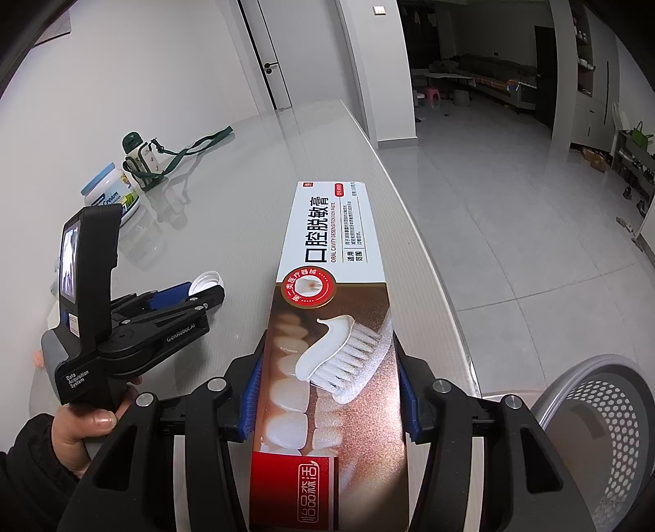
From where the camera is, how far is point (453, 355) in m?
0.157

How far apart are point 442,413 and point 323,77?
2473 millimetres

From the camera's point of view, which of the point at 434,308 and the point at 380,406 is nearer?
the point at 380,406

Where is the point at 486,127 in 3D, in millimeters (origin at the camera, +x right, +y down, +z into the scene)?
(1864, -1793, 2127)

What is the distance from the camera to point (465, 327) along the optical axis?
0.889 metres

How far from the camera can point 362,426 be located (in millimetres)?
74

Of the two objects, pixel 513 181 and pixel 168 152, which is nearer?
pixel 168 152

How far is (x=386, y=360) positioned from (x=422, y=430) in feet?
0.103

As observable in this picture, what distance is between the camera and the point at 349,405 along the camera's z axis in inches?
3.08

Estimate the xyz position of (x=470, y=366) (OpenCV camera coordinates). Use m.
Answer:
(0.099, 0.061, 0.148)

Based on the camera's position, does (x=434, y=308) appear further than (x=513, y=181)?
No

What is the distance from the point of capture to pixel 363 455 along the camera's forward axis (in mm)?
67

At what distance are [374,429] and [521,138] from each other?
3.236 metres

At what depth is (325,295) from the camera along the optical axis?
0.349ft

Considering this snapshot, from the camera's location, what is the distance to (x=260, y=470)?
62 mm

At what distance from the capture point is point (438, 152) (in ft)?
5.939

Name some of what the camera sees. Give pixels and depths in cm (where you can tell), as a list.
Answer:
- long toothpaste box (332,327): 9.7 cm
- grey perforated waste basket (606,434)

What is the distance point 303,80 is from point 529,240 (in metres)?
2.192
